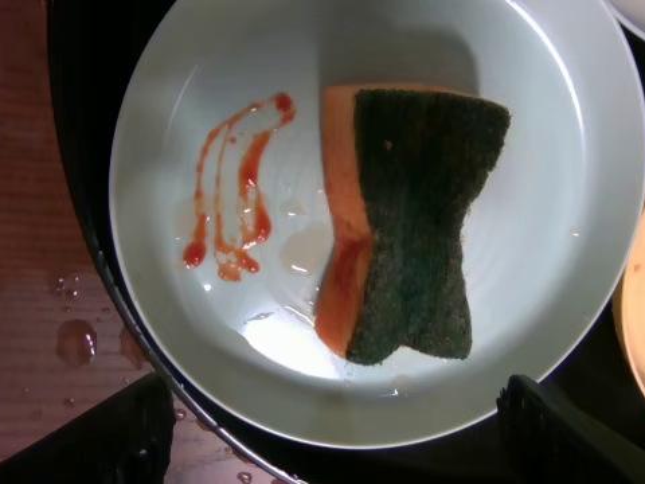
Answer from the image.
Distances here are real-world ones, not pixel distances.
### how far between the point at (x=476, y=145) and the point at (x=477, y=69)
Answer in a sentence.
The 3D distance between the point at (x=476, y=145) and the point at (x=477, y=69) comes to 4.3cm.

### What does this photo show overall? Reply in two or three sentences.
A pale round plate or shallow dish holds an orange sponge with a dark green scouring side and a streak of red sauce. Drops of liquid are on the dish and on the reddish-brown wooden surface at the left. Two dark gripper fingers reach in from the bottom corners.

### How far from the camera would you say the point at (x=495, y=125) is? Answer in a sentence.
From the viewpoint of this photo, the point at (x=495, y=125) is 12.9cm away.

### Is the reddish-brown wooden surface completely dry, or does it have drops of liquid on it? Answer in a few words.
It has drops on it

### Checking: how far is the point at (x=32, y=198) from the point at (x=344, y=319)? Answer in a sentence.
The Euclidean distance from the point at (x=32, y=198) to the point at (x=344, y=319) measures 11.3cm.

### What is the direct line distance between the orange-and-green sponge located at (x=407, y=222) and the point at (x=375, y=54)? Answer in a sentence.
The point at (x=375, y=54) lies at a distance from the orange-and-green sponge located at (x=407, y=222) of about 6.1cm.

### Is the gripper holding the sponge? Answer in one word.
No

